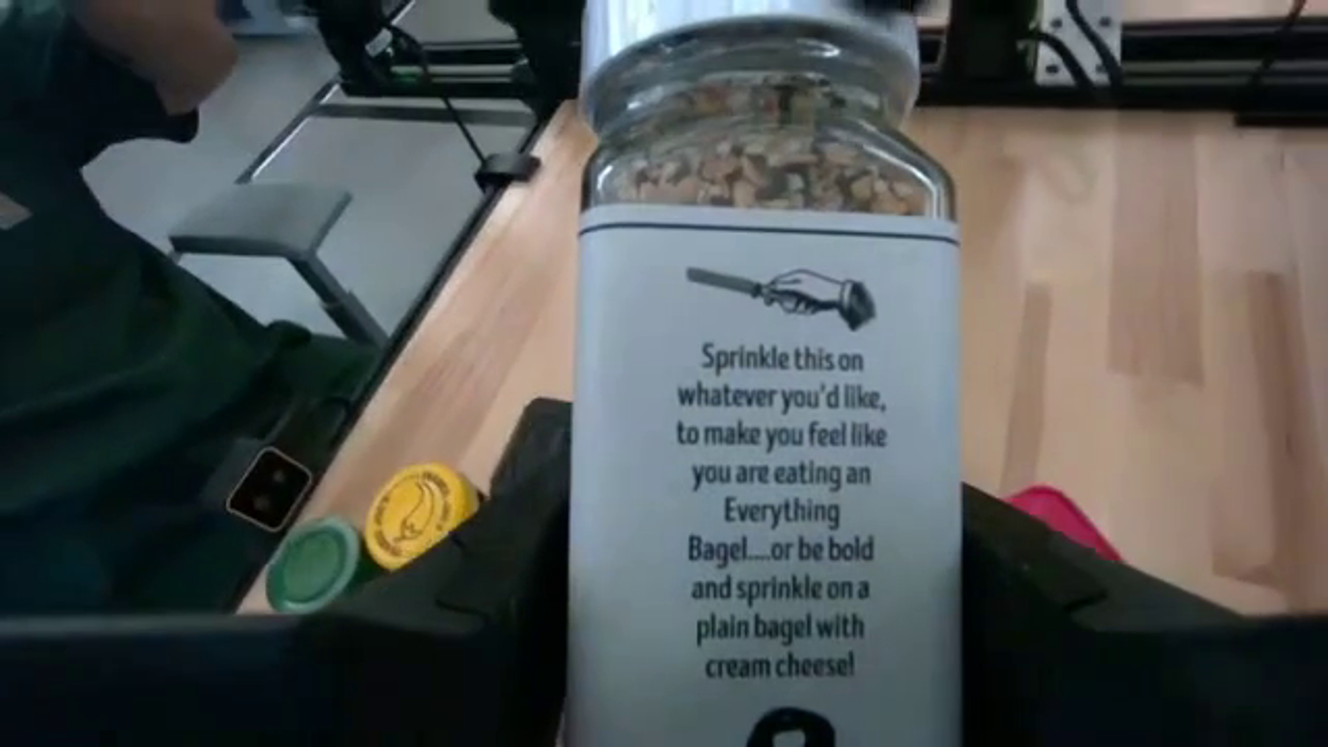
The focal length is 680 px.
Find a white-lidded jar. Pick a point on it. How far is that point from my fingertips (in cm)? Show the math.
Where the fingertips would meet: pixel (727, 485), depth ≈ 10.9 cm
White-lidded jar: pixel (762, 600), depth ≈ 7.0 cm
Ahead = object depth − fingertip depth = 7.0 − 10.9 = -3.9 cm
Right of the fingertips ≈ 0.0 cm
Down from the fingertips ≈ 0.6 cm
Straight-line distance = √(ahead² + right² + down²) = √((-3.9)² + 0.0² + 0.6²) = 3.9 cm
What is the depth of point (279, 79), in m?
2.627
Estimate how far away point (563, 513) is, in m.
0.083
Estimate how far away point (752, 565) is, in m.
0.071
